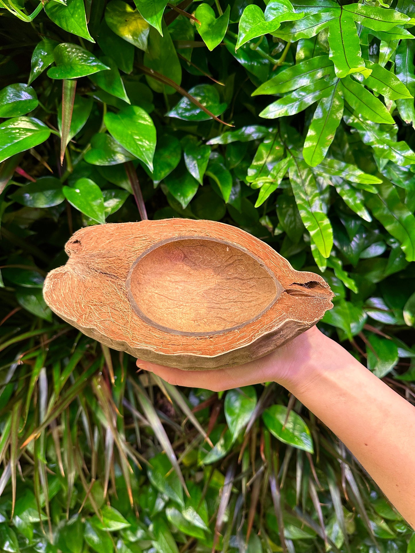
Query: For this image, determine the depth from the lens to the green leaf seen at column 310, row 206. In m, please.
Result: 0.556 m.
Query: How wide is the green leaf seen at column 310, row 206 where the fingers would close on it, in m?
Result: 0.027 m.
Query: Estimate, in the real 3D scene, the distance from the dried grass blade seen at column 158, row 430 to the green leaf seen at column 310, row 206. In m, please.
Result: 0.331 m.
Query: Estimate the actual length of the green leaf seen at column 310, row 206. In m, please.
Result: 0.116 m.
